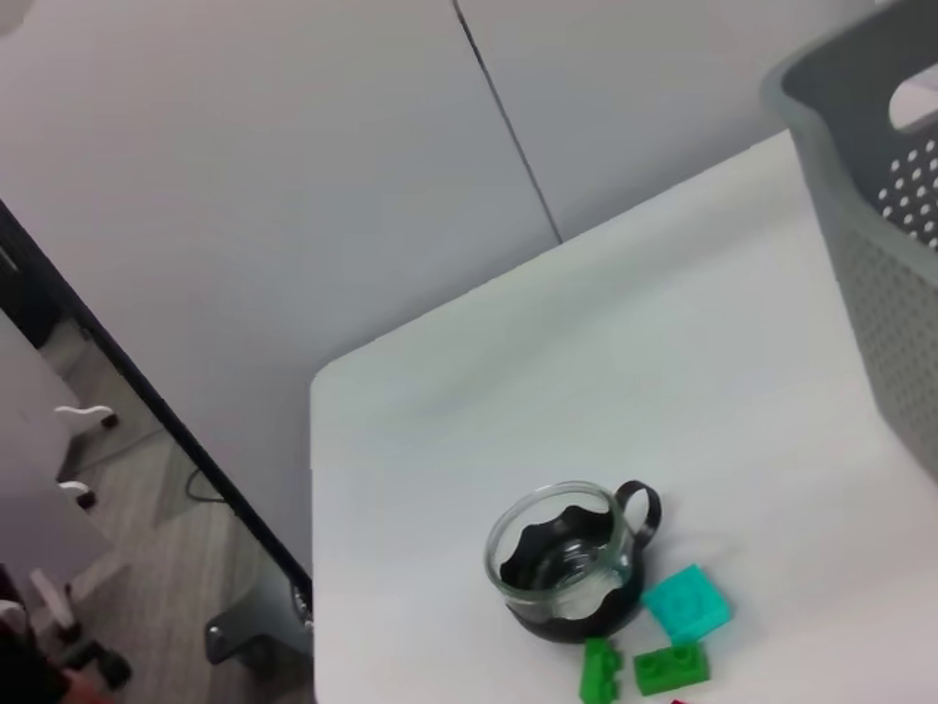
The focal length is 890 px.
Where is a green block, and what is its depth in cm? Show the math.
Location: (641, 669)
Edges: (636, 677), (706, 659)
Apparent span = sqrt((706 - 636)**2 + (677 - 659)**2) = 72 px
Physical span ~ 3.2 cm
Distance = focal length * physical span / apparent span = 890 * 3.2 / 72 = 39.6 cm
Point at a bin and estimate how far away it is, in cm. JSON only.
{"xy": [880, 219], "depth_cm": 33.7}
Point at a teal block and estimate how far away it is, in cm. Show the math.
Location: (686, 605)
Edges: (669, 577), (707, 634)
Apparent span = sqrt((707 - 669)**2 + (634 - 577)**2) = 69 px
Physical span ~ 3.3 cm
Distance = focal length * physical span / apparent span = 890 * 3.3 / 69 = 42.6 cm
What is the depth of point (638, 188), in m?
0.824
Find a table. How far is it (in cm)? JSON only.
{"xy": [588, 398], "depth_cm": 59.9}
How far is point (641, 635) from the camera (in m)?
0.430
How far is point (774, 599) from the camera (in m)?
0.414
